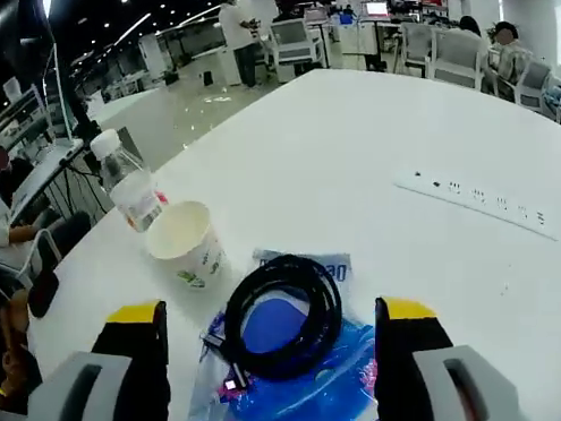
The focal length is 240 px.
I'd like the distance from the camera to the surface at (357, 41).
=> 354.3 cm
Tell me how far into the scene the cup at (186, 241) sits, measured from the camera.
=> 19.9 cm
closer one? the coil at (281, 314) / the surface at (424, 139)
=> the coil at (281, 314)
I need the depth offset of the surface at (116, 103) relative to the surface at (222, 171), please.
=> 135.7 cm
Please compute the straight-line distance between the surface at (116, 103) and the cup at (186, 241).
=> 243.7 cm
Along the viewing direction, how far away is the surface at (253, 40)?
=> 268.9 cm
